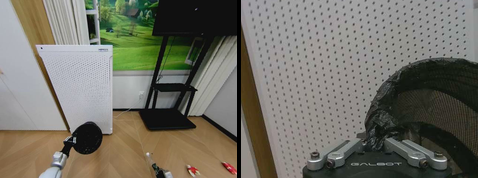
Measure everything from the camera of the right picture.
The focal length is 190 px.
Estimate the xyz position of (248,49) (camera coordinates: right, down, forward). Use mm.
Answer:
(-256, -92, 428)

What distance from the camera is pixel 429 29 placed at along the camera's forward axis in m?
0.42

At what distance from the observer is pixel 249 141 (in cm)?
49.4

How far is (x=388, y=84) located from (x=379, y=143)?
0.228ft

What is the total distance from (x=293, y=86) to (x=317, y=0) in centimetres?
19.8

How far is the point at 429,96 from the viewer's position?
26.4 centimetres

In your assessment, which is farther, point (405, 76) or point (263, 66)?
point (263, 66)

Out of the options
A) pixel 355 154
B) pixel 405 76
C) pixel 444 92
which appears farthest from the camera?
pixel 444 92

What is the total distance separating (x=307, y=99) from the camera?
0.44 m

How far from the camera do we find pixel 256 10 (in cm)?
40.6

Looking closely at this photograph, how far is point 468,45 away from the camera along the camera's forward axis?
43.4 centimetres

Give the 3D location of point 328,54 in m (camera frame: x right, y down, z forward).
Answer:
(-0.072, -0.078, 0.425)

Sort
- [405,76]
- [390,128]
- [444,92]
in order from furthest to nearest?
1. [444,92]
2. [405,76]
3. [390,128]

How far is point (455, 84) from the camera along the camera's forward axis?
251 mm

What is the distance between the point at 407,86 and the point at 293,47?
0.29 meters

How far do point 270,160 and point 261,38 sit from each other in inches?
13.86

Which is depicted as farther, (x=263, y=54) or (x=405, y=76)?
(x=263, y=54)

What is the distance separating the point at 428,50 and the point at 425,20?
6.9 cm

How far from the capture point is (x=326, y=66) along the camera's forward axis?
1.405ft

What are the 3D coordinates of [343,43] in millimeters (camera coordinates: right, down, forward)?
(-35, -102, 422)

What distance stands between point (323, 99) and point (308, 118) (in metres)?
0.06

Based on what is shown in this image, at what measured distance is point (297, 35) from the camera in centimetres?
41.7
